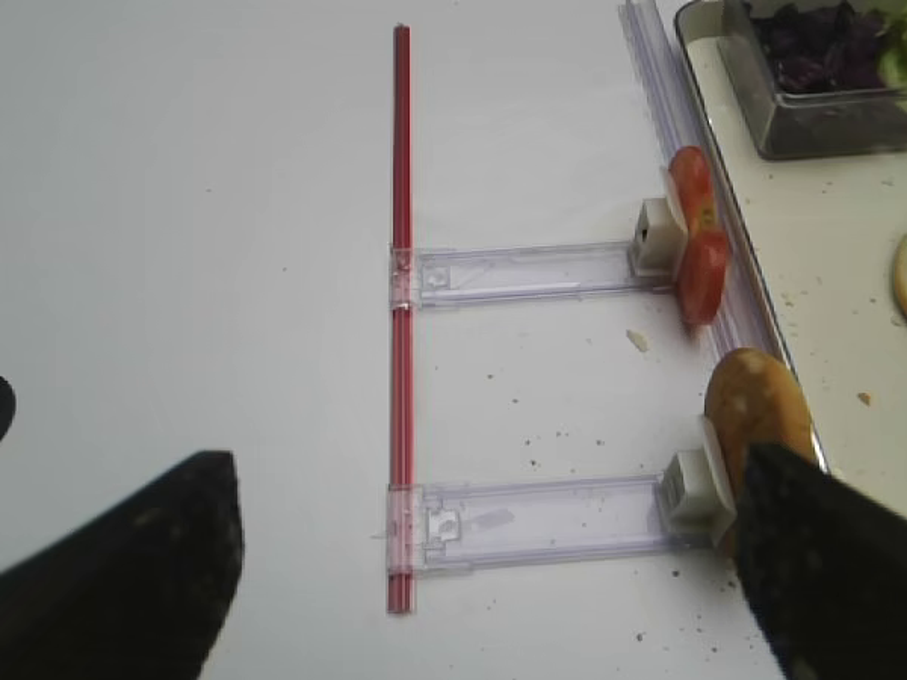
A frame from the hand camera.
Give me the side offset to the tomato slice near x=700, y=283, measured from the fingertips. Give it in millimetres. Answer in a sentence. I'd say 103 mm to the right.
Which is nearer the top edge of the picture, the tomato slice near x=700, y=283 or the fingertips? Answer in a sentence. The tomato slice near x=700, y=283 is nearer the top of the picture than the fingertips.
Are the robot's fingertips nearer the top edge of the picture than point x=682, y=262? No.
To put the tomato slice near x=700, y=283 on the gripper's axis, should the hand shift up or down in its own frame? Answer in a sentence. It's down in the gripper's frame.
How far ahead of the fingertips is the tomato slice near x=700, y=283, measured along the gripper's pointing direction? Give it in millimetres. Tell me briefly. Close to 229 mm.
